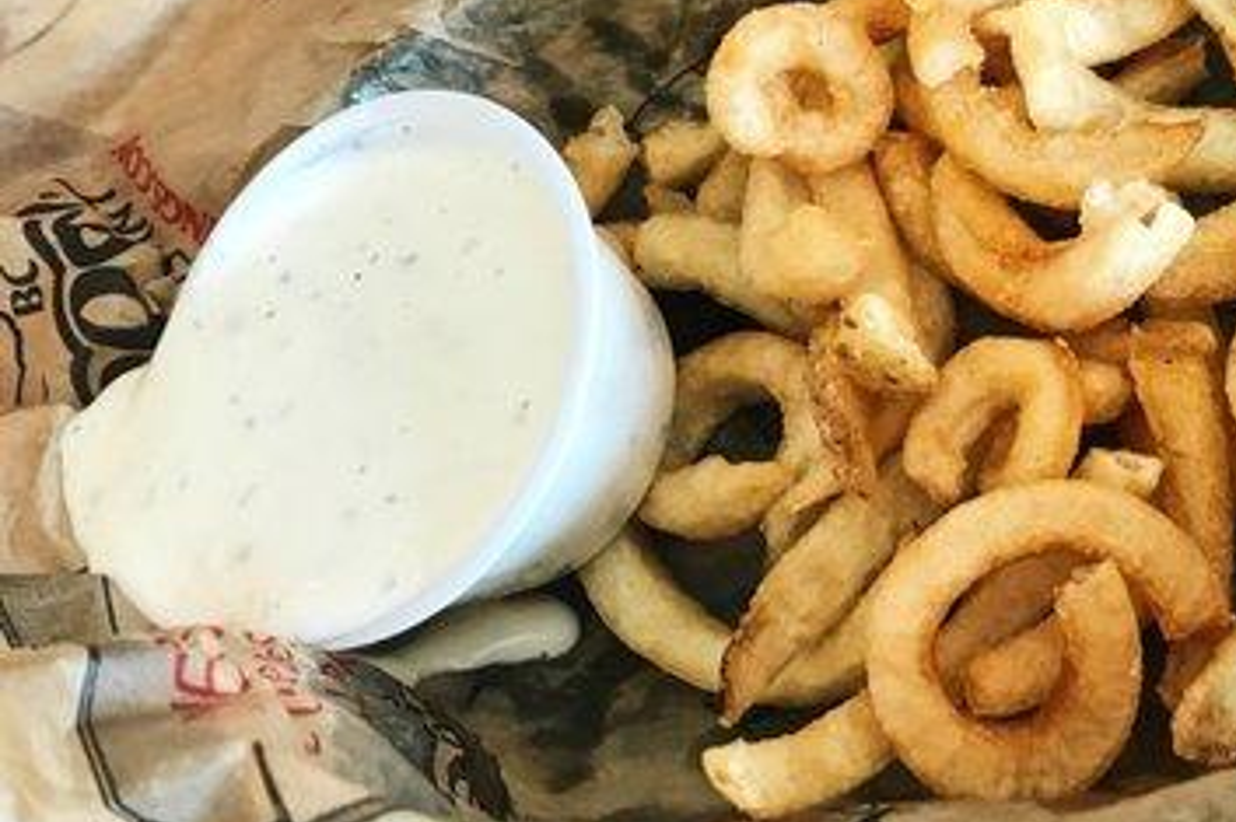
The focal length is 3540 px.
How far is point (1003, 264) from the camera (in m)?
0.417
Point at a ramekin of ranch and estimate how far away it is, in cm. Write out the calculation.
Pixel: (376, 386)
Endpoints: (117, 582), (593, 232)
Apparent size = √((593 − 117)² + (582 − 232)²) = 591 px
Real size ≈ 7.1 cm
Depth = focal length × real size ÷ apparent size = 3540 × 7.1 ÷ 591 = 42.5 cm
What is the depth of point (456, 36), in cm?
45.9
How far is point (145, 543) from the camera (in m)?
0.424
